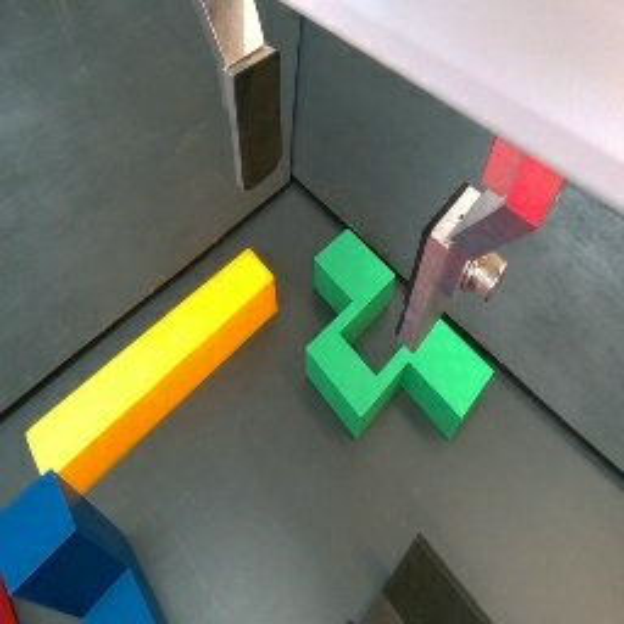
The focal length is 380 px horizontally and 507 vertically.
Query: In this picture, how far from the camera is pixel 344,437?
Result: 30.3 centimeters
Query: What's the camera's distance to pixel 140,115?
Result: 33.0 centimeters
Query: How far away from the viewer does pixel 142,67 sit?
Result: 32.2 centimeters
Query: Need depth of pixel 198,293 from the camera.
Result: 32.1 centimeters
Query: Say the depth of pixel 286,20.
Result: 36.8 centimeters
